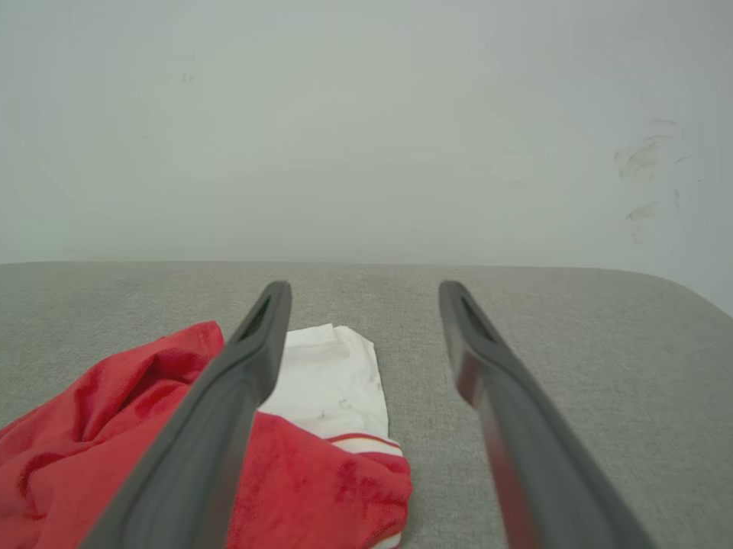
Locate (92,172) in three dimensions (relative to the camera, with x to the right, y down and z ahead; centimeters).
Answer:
(-54.0, -20.1, 70.4)

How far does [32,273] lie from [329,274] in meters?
0.444

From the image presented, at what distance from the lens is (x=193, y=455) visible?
2.40 inches

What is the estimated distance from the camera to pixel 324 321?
1.190ft

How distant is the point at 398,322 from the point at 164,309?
252 mm

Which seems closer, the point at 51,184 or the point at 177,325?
the point at 177,325

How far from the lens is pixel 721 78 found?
1.728ft

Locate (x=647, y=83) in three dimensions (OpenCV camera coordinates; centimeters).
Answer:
(42.3, -28.8, 54.2)

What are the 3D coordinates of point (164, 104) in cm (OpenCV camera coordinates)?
(-35.4, -30.0, 63.1)

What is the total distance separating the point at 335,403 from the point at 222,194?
0.550m

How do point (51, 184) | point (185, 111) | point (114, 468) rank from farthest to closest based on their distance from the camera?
point (51, 184) → point (185, 111) → point (114, 468)

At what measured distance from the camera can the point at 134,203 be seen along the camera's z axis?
0.722m

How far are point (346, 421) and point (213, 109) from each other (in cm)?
59.4

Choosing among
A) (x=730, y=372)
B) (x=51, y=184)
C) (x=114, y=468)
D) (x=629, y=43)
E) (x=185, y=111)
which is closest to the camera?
(x=114, y=468)

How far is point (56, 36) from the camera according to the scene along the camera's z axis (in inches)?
23.55

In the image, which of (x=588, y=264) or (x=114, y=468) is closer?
(x=114, y=468)

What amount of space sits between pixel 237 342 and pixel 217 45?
0.665 m

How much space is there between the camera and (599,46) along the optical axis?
52.8 centimetres

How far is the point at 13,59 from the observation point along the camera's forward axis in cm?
62.2

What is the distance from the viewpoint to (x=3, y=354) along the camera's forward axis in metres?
0.328

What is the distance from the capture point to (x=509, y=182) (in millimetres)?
628

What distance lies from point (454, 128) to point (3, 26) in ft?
2.667
